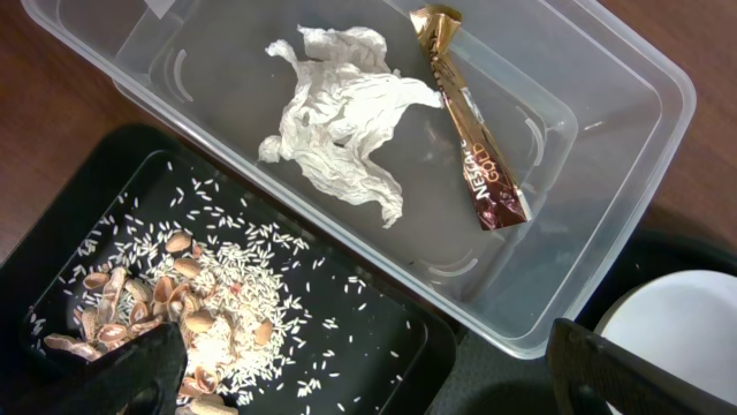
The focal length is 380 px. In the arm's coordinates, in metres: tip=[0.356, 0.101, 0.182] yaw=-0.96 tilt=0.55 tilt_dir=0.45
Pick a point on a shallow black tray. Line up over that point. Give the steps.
Shallow black tray: at (123, 172)
Going straight down, the gripper lands at: (342, 275)
Error right in the picture ≈ -0.159 m
Error up in the picture ≈ 0.073 m
Picture right, in the arm's axes = (cos(yaw), sin(yaw)) = (cos(-0.96), sin(-0.96)) = (0.574, -0.819)
Picture up, in the arm's axes = (-sin(yaw), cos(yaw)) = (0.819, 0.574)
Move = error right × picture right + error up × picture up = -0.159 × (0.574, -0.819) + 0.073 × (0.819, 0.574) = (-0.031, 0.172) m
Target = tip + move = (0.356, 0.101) + (-0.031, 0.172) = (0.325, 0.273) m
Length of the move = √((-0.031)² + 0.172²) = 0.175 m
Lined up to begin with (within 0.02 m)? 0.175 ≥ 0.02, so no
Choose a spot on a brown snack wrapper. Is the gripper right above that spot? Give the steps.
Brown snack wrapper: at (500, 203)
Going straight down, the gripper lands at: (342, 275)
Error right in the picture ≈ 0.112 m
Error up in the picture ≈ 0.054 m
Picture right, in the arm's axes = (cos(yaw), sin(yaw)) = (cos(-0.96), sin(-0.96)) = (0.574, -0.819)
Picture up, in the arm's axes = (-sin(yaw), cos(yaw)) = (0.819, 0.574)
Move = error right × picture right + error up × picture up = 0.112 × (0.574, -0.819) + 0.054 × (0.819, 0.574) = (0.109, -0.061) m
Target = tip + move = (0.356, 0.101) + (0.109, -0.061) = (0.465, 0.040) m
Length of the move = √(0.109² + (-0.061)²) = 0.125 m
Lined up (within 0.02 m)? 0.125 ≥ 0.02, so no
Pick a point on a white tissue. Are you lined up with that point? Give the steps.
White tissue: at (343, 111)
Going straight down, the gripper lands at: (342, 275)
Error right in the picture ≈ -0.002 m
Error up in the picture ≈ 0.111 m
Picture right, in the arm's axes = (cos(yaw), sin(yaw)) = (cos(-0.96), sin(-0.96)) = (0.574, -0.819)
Picture up, in the arm's axes = (-sin(yaw), cos(yaw)) = (0.819, 0.574)
Move = error right × picture right + error up × picture up = -0.002 × (0.574, -0.819) + 0.111 × (0.819, 0.574) = (0.090, 0.065) m
Target = tip + move = (0.356, 0.101) + (0.090, 0.065) = (0.446, 0.166) m
Length of the move = √(0.090² + 0.065²) = 0.111 m
Lined up (within 0.02 m)? 0.111 ≥ 0.02, so no
